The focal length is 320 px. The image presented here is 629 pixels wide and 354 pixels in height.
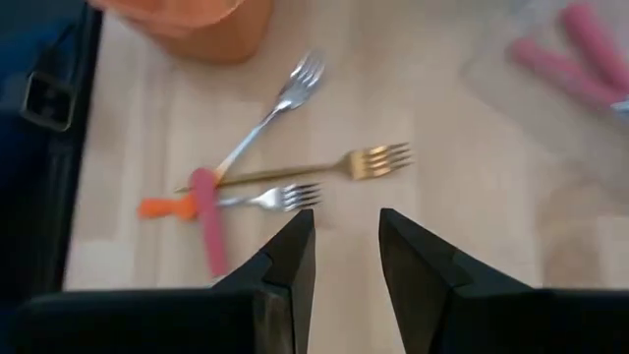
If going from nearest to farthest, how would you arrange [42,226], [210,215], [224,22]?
[224,22], [210,215], [42,226]

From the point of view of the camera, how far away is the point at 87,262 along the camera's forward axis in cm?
29.9

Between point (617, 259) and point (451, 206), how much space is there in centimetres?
13.0

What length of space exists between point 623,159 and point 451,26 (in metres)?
0.186

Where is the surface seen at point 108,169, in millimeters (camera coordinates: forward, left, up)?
(316, 204, 8)

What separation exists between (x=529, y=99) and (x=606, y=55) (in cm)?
7.0

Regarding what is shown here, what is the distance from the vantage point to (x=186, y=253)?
289mm

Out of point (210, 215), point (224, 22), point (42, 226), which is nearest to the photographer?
point (224, 22)

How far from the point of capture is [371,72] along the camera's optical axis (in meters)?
0.306

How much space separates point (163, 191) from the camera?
30.5 cm

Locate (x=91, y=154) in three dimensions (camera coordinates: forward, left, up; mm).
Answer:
(322, 225, 23)

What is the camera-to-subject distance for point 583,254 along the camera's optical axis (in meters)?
0.253

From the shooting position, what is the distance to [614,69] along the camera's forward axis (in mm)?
269

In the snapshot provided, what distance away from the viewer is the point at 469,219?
0.880ft

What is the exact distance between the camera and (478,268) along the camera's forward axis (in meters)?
0.066

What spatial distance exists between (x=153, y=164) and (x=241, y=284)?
0.955ft

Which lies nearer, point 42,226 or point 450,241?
point 450,241

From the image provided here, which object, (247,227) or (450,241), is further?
(247,227)

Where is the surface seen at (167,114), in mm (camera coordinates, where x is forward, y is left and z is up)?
(322, 147, 64)

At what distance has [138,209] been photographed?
30.4 cm

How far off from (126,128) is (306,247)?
31.8 cm

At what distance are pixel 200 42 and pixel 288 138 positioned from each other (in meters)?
0.111

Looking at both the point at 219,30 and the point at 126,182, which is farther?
the point at 126,182
